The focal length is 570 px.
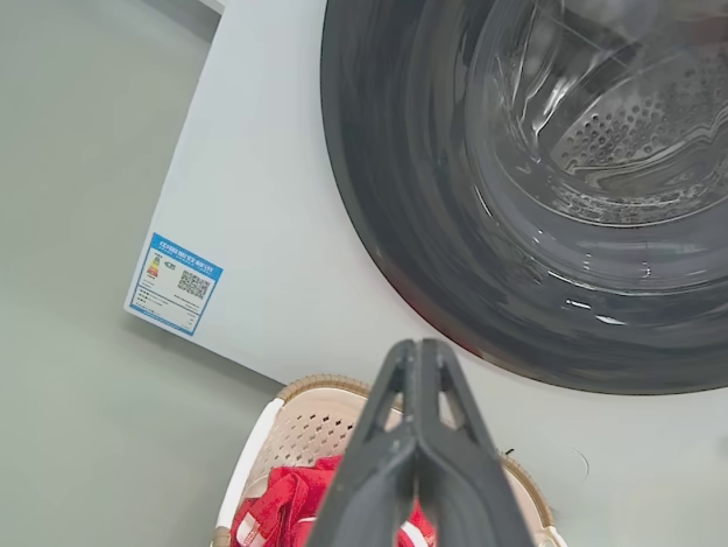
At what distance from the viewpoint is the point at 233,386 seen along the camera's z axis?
2.214 ft

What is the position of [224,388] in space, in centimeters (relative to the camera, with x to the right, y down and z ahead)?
(-16.2, 13.6, 66.8)

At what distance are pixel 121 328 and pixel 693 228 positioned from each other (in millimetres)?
601

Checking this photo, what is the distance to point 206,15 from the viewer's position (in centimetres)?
123.2

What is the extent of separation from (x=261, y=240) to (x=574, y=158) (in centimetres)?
28.8

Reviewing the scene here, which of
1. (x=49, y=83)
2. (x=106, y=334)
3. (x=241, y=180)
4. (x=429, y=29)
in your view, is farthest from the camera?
(x=49, y=83)

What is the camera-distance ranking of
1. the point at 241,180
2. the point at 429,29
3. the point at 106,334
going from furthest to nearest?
1. the point at 106,334
2. the point at 241,180
3. the point at 429,29

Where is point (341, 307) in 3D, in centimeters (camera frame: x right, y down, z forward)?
(-2.1, 3.5, 56.9)

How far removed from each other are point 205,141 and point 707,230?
0.440 m

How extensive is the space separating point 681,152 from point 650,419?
0.286m

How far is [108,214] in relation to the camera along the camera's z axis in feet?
2.529

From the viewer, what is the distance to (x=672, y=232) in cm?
48.9

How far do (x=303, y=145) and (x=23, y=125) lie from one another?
0.525 meters

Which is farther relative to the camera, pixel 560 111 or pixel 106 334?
pixel 106 334

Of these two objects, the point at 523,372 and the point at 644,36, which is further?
the point at 523,372

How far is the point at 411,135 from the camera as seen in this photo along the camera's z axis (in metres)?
0.444

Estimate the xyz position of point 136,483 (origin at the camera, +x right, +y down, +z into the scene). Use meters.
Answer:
(-0.220, 0.204, 0.548)

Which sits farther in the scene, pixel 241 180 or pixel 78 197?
pixel 78 197

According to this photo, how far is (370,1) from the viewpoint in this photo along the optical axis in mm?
395

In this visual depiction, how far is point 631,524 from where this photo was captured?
0.855 metres

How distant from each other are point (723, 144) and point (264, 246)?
40.5cm

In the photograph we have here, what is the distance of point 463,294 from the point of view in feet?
1.634

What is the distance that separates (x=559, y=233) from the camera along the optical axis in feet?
1.605
